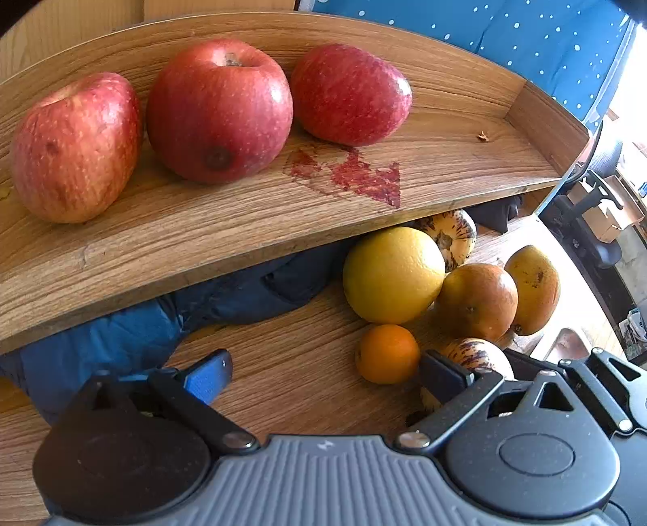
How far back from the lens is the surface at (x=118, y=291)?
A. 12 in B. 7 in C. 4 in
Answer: C
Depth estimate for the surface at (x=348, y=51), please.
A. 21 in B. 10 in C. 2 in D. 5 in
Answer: D
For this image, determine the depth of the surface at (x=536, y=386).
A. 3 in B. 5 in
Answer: A
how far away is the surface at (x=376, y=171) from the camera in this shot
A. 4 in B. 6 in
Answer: B
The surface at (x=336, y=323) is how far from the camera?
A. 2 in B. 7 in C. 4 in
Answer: B
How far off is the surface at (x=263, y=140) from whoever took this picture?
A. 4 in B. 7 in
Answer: A
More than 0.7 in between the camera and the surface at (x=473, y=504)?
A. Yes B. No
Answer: A
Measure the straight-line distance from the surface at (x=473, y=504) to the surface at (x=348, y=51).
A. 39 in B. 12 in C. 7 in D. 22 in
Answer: C
